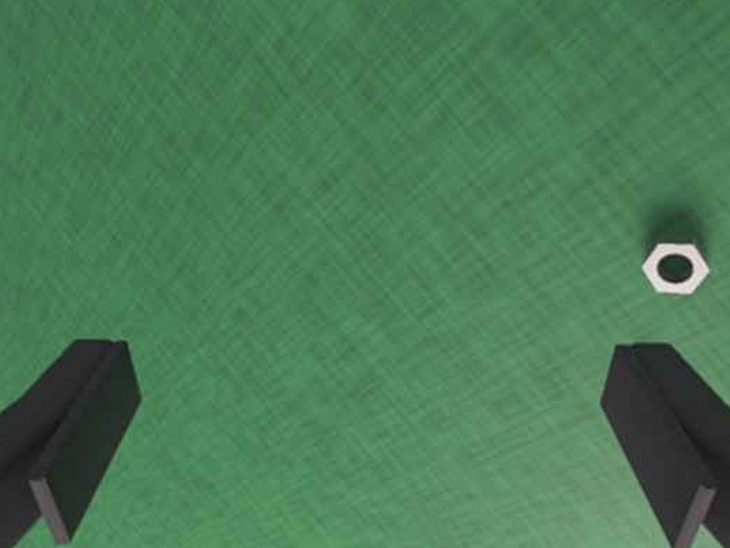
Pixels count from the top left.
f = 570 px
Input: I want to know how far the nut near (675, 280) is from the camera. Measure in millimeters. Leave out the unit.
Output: 148
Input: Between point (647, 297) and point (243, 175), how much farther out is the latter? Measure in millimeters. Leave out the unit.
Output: 53
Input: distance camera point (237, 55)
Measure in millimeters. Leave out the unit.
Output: 192
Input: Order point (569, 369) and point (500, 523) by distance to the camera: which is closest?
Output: point (569, 369)
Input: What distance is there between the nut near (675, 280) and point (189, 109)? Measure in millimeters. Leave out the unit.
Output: 170
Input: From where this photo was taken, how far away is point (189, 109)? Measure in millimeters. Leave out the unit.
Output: 211
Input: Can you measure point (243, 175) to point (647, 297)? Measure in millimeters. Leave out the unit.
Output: 140
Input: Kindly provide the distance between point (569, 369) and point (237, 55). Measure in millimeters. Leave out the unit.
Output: 148
